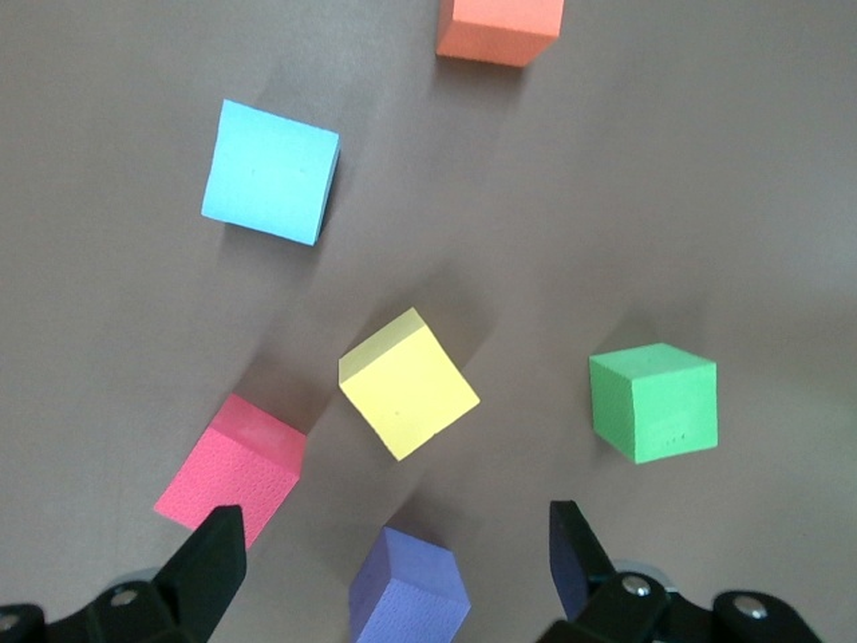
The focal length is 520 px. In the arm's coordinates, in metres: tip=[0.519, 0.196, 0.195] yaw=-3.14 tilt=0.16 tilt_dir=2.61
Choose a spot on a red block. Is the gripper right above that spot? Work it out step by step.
Red block: at (504, 32)
Where the gripper would land: (377, 379)
Gap right in the image ≈ 0.075 m
Gap up in the image ≈ 0.191 m
Image right, in the arm's axes = (cos(yaw), sin(yaw)) = (cos(-3.14), sin(-3.14)) = (-1.000, -0.002)
Image up, in the arm's axes = (-sin(yaw), cos(yaw)) = (0.002, -1.000)
Move = gap right * image right + gap up * image up = 0.075 * (-1.000, -0.002) + 0.191 * (0.002, -1.000) = (-0.075, -0.191) m
Target = tip + move = (0.519, 0.196) + (-0.075, -0.191) = (0.444, 0.005) m
Length of the move = sqrt((-0.075)^2 + (-0.191)^2) = 0.205 m
Lined up (within 0.02 m)? 0.205 >= 0.02, so no
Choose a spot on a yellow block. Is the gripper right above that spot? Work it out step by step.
Yellow block: at (399, 378)
Where the gripper would land: (377, 379)
Gap right in the image ≈ 0.013 m
Gap up in the image ≈ -0.001 m
Image right, in the arm's axes = (cos(yaw), sin(yaw)) = (cos(-3.14), sin(-3.14)) = (-1.000, -0.002)
Image up, in the arm's axes = (-sin(yaw), cos(yaw)) = (0.002, -1.000)
Move = gap right * image right + gap up * image up = 0.013 * (-1.000, -0.002) + (-0.001) * (0.002, -1.000) = (-0.013, 0.001) m
Target = tip + move = (0.519, 0.196) + (-0.013, 0.001) = (0.506, 0.197) m
Length of the move = sqrt((-0.013)^2 + 0.001^2) = 0.013 m
Lined up (within 0.02 m)? 0.013 < 0.02, so yes
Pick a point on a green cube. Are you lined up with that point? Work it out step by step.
Green cube: at (652, 391)
Where the gripper would land: (377, 379)
Gap right in the image ≈ 0.177 m
Gap up in the image ≈ -0.020 m
Image right, in the arm's axes = (cos(yaw), sin(yaw)) = (cos(-3.14), sin(-3.14)) = (-1.000, -0.002)
Image up, in the arm's axes = (-sin(yaw), cos(yaw)) = (0.002, -1.000)
Move = gap right * image right + gap up * image up = 0.177 * (-1.000, -0.002) + (-0.020) * (0.002, -1.000) = (-0.177, 0.020) m
Target = tip + move = (0.519, 0.196) + (-0.177, 0.020) = (0.342, 0.216) m
Length of the move = sqrt((-0.177)^2 + 0.020^2) = 0.178 m
Lined up (within 0.02 m)? 0.178 >= 0.02, so no
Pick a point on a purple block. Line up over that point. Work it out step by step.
Purple block: at (409, 595)
Where the gripper would land: (377, 379)
Gap right in the image ≈ 0.016 m
Gap up in the image ≈ -0.147 m
Image right, in the arm's axes = (cos(yaw), sin(yaw)) = (cos(-3.14), sin(-3.14)) = (-1.000, -0.002)
Image up, in the arm's axes = (-sin(yaw), cos(yaw)) = (0.002, -1.000)
Move = gap right * image right + gap up * image up = 0.016 * (-1.000, -0.002) + (-0.147) * (0.002, -1.000) = (-0.016, 0.147) m
Target = tip + move = (0.519, 0.196) + (-0.016, 0.147) = (0.503, 0.343) m
Length of the move = sqrt((-0.016)^2 + 0.147^2) = 0.148 m
Lined up before moving (within 0.02 m)? 0.148 >= 0.02, so no
